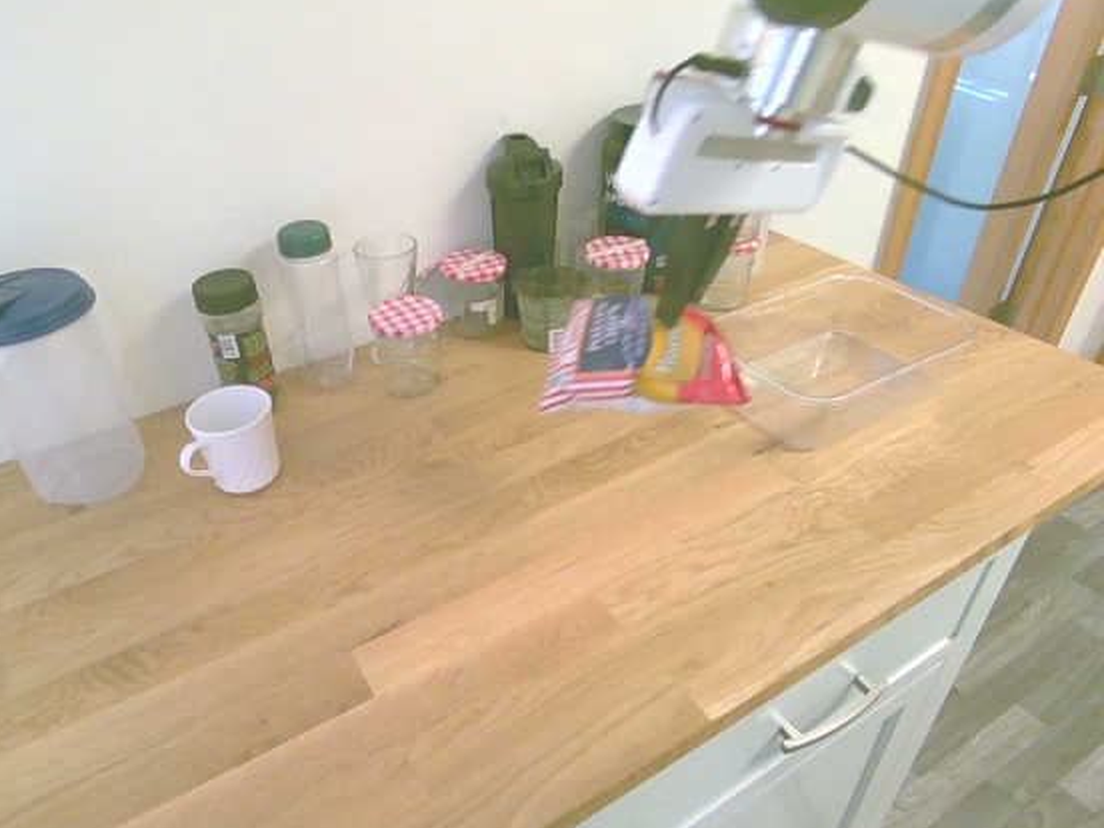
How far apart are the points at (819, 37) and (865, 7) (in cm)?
10.9
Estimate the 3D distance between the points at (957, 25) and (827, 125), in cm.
14.4
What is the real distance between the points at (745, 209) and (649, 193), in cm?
10.8
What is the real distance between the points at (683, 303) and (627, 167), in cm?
13.3
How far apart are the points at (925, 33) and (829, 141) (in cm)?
17.4
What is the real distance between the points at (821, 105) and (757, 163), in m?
0.054
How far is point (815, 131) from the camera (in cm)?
55.2
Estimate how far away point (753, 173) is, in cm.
55.0
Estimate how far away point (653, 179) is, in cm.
50.1
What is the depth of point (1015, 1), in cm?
39.7
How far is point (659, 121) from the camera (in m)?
0.491
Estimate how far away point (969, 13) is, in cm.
39.6
